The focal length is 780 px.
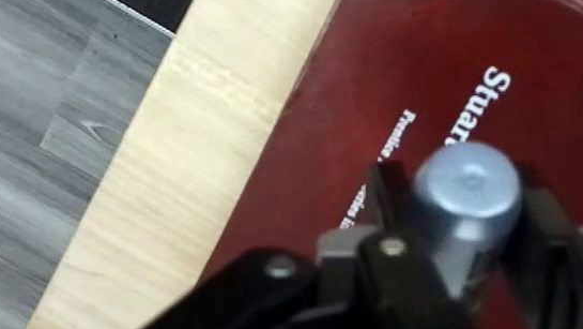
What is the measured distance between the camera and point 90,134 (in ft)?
4.042

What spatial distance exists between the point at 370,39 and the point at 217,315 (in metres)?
0.136

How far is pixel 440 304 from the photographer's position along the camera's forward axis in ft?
0.344

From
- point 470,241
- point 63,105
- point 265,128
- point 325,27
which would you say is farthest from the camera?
point 63,105

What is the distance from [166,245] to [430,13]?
13.7 cm

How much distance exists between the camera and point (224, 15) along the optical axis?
26.9 cm

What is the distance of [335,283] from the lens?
127 millimetres

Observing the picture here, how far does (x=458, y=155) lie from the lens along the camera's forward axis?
0.513 feet

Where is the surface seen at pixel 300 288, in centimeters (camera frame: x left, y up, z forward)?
(-0.1, -1.8, 11.6)

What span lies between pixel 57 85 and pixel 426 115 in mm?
1065

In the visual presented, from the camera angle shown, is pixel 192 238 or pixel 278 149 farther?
pixel 192 238

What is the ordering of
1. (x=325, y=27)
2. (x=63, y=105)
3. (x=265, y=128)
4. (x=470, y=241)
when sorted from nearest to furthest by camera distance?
1. (x=470, y=241)
2. (x=325, y=27)
3. (x=265, y=128)
4. (x=63, y=105)

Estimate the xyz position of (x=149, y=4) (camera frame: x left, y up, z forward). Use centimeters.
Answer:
(20.8, 23.5, 115.0)

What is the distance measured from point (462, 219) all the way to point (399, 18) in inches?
3.61

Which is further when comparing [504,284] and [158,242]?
[158,242]

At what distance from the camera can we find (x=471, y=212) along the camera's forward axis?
14.9 centimetres

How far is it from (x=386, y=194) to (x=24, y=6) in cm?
113.8

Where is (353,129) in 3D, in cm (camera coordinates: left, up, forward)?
(-1.9, 1.1, 23.7)

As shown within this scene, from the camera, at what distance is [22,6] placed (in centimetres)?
118.1

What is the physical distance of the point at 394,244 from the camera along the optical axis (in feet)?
0.417

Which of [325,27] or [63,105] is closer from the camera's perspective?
[325,27]

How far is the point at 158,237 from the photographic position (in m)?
0.299

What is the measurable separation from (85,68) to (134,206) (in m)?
0.951
